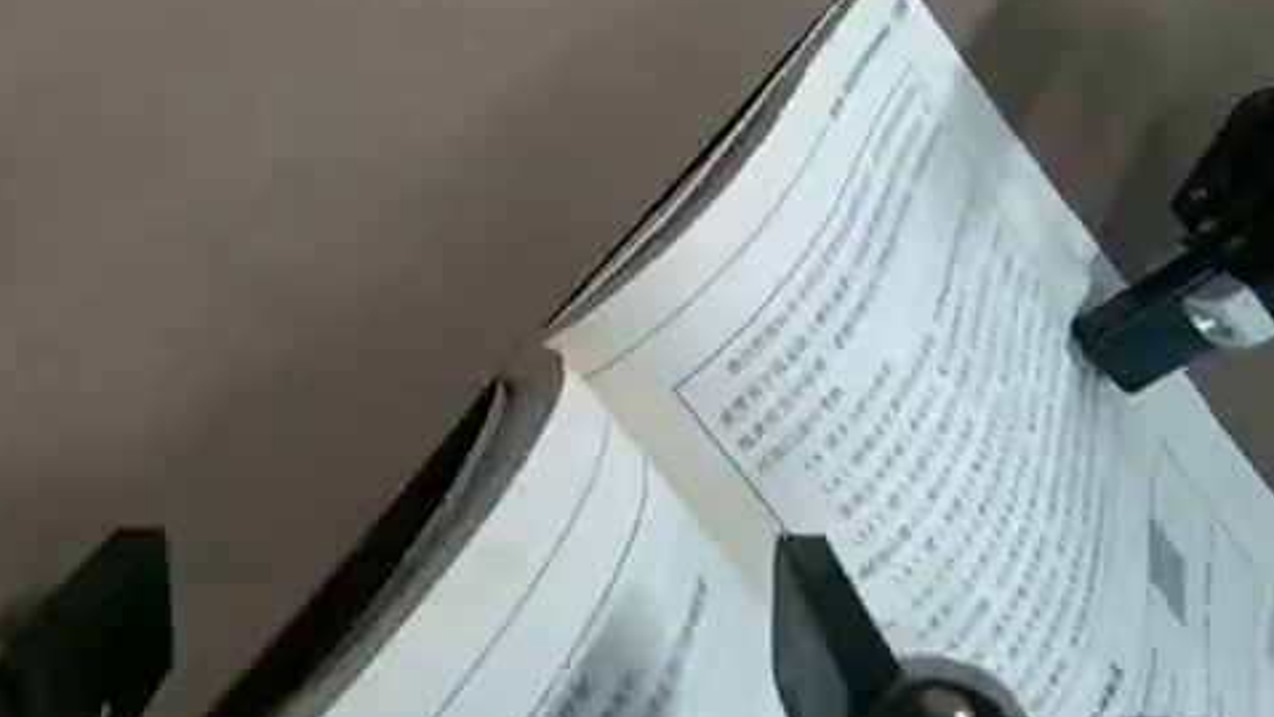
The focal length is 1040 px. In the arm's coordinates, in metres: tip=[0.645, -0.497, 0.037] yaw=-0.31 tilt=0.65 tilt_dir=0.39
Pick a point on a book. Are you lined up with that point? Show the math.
Book: pixel (822, 345)
Spot straight below the gripper: (477, 549)
Gap right in the picture ≈ 0.091 m
Gap up in the picture ≈ 0.041 m
Picture right, in the arm's axes = (cos(yaw), sin(yaw)) = (cos(-0.31), sin(-0.31)) = (0.952, -0.305)
Picture up, in the arm's axes = (-sin(yaw), cos(yaw)) = (0.305, 0.952)
Move = gap right × picture right + gap up × picture up = 0.091 × (0.952, -0.305) + 0.041 × (0.305, 0.952) = (0.099, 0.011) m
Goal = tip + move = (0.645, -0.497) + (0.099, 0.011) = (0.744, -0.486) m
Length of the move = √(0.099² + 0.011²) = 0.100 m
Lined up (within 0.02 m)? 0.100 ≥ 0.02, so no
